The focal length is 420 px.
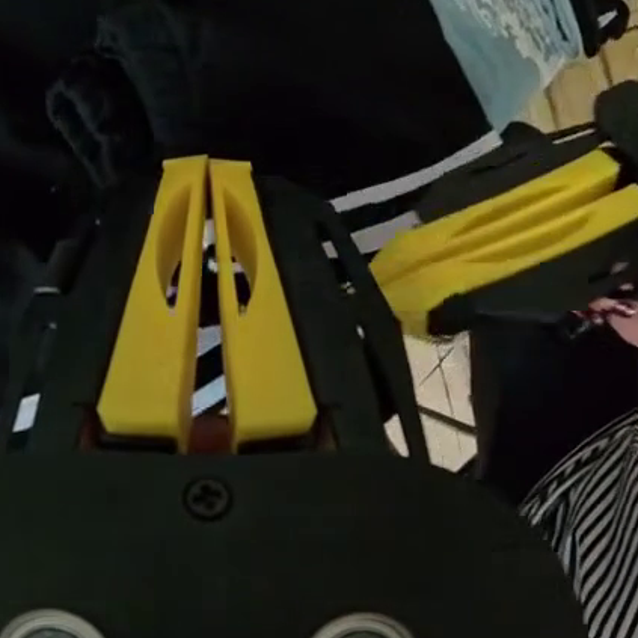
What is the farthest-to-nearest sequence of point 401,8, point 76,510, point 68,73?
1. point 401,8
2. point 68,73
3. point 76,510

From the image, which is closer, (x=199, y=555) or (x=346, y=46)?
(x=199, y=555)

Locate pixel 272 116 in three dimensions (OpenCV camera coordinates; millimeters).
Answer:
(-26, -127, 248)

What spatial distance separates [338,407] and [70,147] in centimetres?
19.2

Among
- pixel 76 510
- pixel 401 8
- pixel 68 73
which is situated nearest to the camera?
pixel 76 510

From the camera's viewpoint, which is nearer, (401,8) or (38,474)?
(38,474)

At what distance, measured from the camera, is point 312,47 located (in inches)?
10.16

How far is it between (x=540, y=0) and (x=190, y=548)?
869 mm

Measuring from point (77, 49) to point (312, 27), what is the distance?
172 mm

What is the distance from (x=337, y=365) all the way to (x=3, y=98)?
199 millimetres

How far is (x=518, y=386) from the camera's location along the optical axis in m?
0.512

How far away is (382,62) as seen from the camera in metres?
0.299

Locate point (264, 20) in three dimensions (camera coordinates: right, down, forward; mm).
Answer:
(-28, -193, 230)

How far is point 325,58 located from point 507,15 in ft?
1.457

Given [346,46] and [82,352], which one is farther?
[346,46]

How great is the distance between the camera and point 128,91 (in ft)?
0.595

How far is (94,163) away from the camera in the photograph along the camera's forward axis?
186 millimetres

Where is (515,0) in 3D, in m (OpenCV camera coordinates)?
(0.350, -0.458, 0.524)

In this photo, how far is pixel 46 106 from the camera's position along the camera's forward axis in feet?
0.531

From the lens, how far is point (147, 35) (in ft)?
0.579

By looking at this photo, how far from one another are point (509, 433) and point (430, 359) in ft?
3.706

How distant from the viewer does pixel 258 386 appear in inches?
2.95

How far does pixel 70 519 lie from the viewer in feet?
0.162
